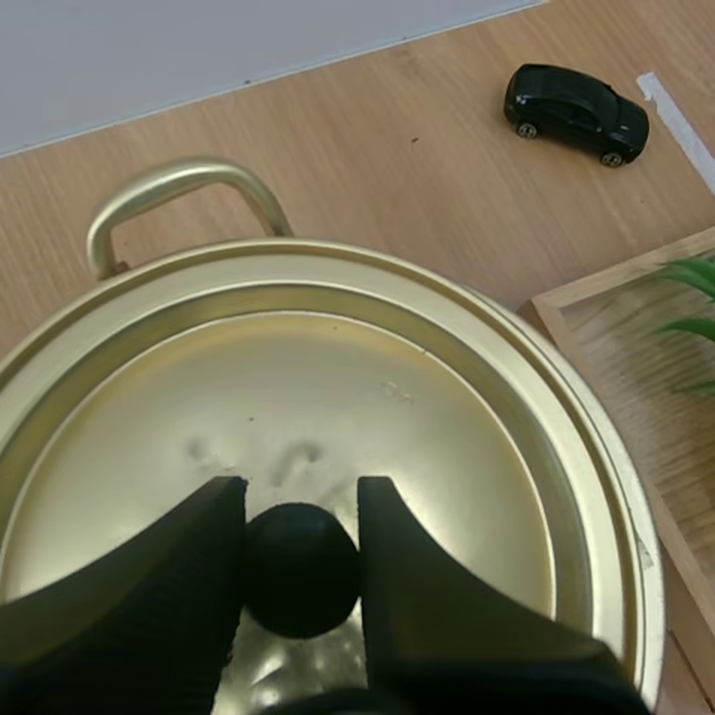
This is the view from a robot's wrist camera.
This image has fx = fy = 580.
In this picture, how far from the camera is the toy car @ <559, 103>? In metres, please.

0.254 metres or so.

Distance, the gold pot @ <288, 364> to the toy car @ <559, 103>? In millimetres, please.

My estimate is 184 millimetres.

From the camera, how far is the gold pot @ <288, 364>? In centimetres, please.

Approximately 15.8 centimetres.

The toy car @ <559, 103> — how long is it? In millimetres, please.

It's 67 millimetres long.

